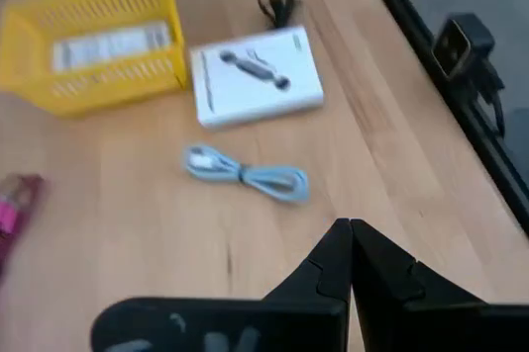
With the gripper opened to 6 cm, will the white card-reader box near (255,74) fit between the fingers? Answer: no
